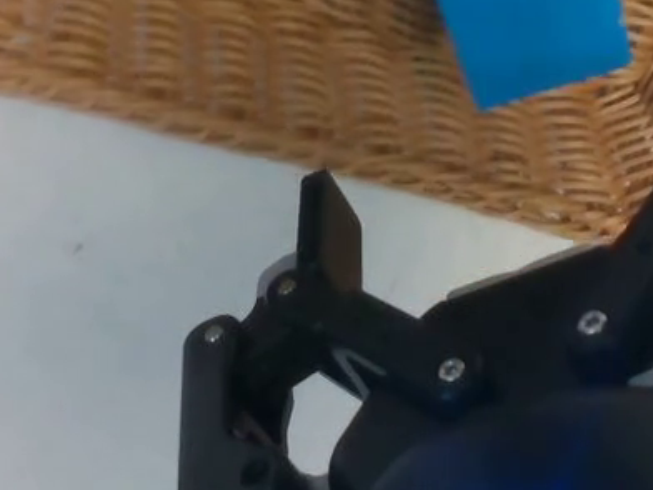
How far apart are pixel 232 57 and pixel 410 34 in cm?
6.6

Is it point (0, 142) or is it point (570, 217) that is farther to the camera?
point (0, 142)

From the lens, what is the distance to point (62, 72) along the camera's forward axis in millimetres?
316

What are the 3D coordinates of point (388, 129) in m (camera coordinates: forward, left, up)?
(0.340, -0.021, 0.039)

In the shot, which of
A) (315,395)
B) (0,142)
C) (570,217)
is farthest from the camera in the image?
(315,395)

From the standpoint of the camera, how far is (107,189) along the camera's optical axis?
1.399 ft

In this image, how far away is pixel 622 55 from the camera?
29.5cm

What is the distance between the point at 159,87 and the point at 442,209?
150 mm

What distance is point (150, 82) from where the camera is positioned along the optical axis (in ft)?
1.060

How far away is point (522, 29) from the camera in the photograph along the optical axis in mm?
291

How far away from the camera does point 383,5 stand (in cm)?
35.2

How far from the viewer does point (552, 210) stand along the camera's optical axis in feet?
1.131

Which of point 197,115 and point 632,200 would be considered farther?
point 632,200

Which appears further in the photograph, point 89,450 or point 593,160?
point 89,450

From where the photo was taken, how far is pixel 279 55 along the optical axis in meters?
0.343

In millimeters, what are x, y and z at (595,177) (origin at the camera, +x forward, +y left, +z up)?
(358, -96, 24)

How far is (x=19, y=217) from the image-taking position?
43.8 cm

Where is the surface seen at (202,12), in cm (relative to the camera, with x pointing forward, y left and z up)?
(34.3, 4.1, 7.8)

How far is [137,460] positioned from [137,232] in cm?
15.9

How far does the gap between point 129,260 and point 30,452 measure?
5.99 inches

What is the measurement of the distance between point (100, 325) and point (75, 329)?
12mm

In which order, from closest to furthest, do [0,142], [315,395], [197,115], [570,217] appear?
[197,115] → [570,217] → [0,142] → [315,395]

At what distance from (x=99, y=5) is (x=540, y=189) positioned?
0.159m
